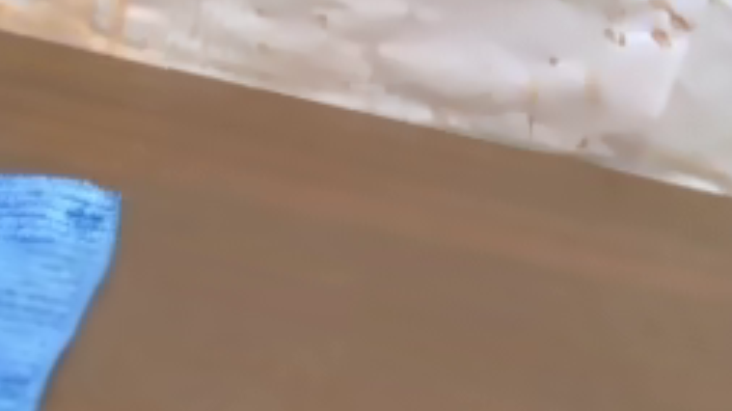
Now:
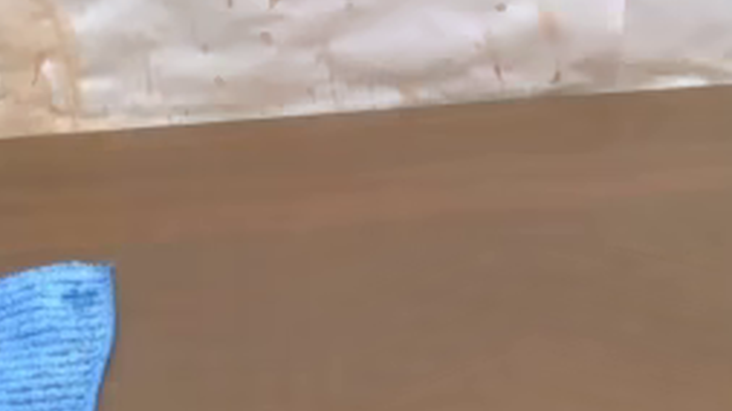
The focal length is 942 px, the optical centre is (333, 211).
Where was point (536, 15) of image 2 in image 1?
[584, 79]
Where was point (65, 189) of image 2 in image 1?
[87, 107]
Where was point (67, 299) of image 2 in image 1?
[72, 216]
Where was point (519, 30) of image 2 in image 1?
[563, 88]
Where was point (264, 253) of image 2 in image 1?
[270, 228]
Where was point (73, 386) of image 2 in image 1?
[58, 303]
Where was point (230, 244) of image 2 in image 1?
[238, 210]
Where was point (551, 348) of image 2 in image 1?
[526, 402]
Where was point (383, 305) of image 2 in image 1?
[374, 313]
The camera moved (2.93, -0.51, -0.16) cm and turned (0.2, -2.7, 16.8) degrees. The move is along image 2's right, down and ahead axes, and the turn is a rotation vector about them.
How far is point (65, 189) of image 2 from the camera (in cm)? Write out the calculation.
In image 1: (87, 107)
Lens distortion: small
Without the rotation = (87, 107) rotated by (-0.2, 2.7, -16.8) degrees = (115, 180)
Disparity in x = 115 - 65 = 50 px
Pixels from centre = 115 - 333 = -218 px
Depth = (focal length * move right - pixels from centre * move ahead) / disparity = (942 * 2.93 - (-218) * (-0.16)) / 50 = (2760.06 - 34.88) / 50 = 2725.18 / 50 = 54.5 cm
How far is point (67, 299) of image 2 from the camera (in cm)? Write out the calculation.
In image 1: (72, 216)
Lens distortion: small
Without the rotation = (72, 216) rotated by (-0.2, 2.7, -16.8) degrees = (131, 287)
Disparity in x = 131 - 67 = 64 px
Pixels from centre = 131 - 333 = -202 px
Depth = (focal length * move right - pixels from centre * move ahead) / disparity = (942 * 2.93 - (-202) * (-0.16)) / 64 = (2760.06 - 32.32) / 64 = 2727.74 / 64 = 42.6 cm
